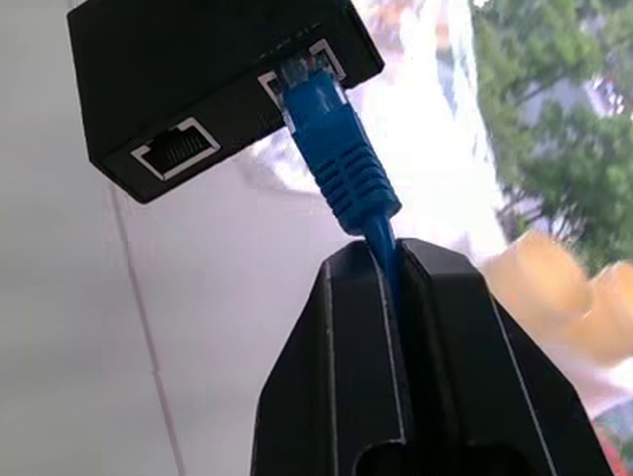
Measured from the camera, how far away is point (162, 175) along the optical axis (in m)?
0.128

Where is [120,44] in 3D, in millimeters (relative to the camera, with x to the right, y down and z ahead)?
(-38, -38, 123)

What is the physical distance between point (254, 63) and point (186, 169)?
0.028 metres

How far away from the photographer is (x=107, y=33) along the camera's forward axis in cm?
12.5

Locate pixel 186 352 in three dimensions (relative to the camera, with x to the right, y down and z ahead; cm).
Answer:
(-5.7, 5.0, 28.0)

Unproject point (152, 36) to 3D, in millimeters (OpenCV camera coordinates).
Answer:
(-31, -39, 121)

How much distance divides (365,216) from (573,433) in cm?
4.4

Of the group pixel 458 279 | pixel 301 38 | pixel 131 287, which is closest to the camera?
pixel 458 279

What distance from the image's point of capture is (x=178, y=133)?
120 millimetres

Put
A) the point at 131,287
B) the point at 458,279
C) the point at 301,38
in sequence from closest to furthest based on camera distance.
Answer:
1. the point at 458,279
2. the point at 301,38
3. the point at 131,287

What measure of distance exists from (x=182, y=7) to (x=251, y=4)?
0.014 m

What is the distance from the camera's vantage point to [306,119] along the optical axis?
4.05 inches

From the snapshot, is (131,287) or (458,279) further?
(131,287)

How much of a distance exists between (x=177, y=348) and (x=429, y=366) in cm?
22.4

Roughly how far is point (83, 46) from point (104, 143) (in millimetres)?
23

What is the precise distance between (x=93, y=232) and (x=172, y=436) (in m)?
0.092

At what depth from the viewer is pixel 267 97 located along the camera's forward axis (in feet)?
0.397

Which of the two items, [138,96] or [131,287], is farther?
[131,287]

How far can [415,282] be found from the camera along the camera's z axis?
80mm

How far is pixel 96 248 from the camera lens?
27.0 centimetres

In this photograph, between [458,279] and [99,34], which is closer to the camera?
[458,279]

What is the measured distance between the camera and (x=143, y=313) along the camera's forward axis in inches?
10.72

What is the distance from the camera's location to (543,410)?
0.064m
